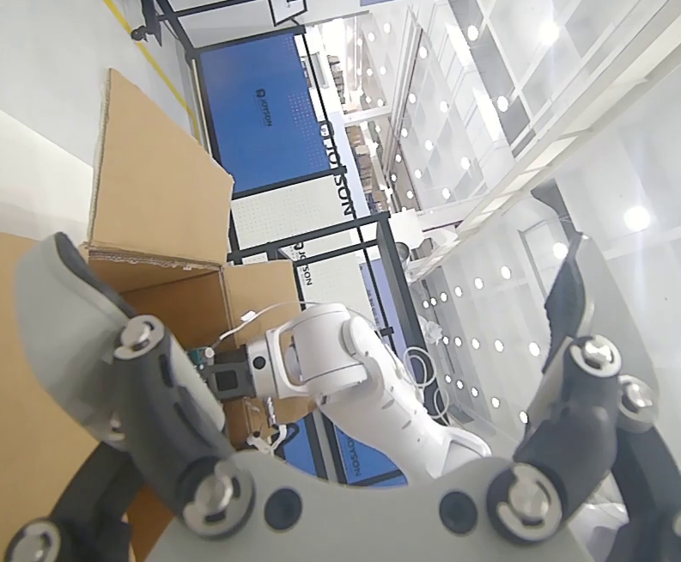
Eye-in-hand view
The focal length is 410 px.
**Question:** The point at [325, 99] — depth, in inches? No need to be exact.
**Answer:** Around 134 in.

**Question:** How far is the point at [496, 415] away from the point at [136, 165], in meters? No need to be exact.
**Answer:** 7.47 m

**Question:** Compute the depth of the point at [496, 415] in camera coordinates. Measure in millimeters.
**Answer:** 6875 mm or so.

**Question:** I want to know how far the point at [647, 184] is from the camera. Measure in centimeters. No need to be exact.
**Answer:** It's about 442 cm away.

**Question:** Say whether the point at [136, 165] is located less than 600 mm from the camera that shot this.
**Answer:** Yes

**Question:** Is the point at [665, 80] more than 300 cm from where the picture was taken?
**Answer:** Yes

